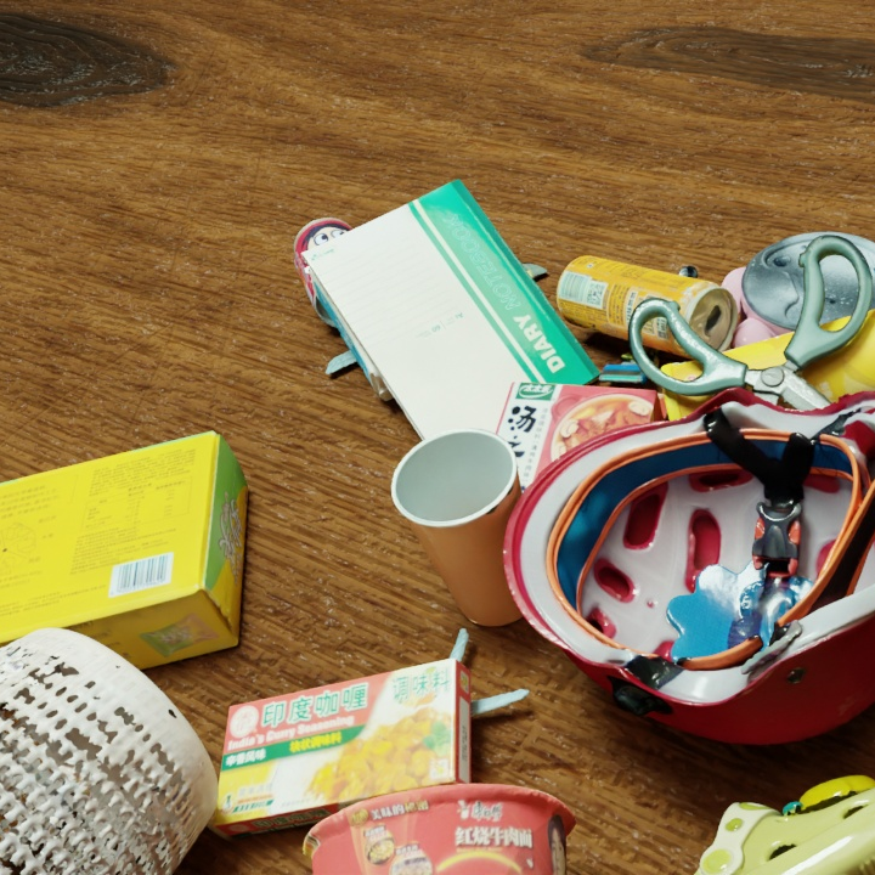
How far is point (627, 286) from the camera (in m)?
0.83
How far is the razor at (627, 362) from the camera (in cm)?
90.0
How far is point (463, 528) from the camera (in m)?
0.68
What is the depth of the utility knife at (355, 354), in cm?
97.5
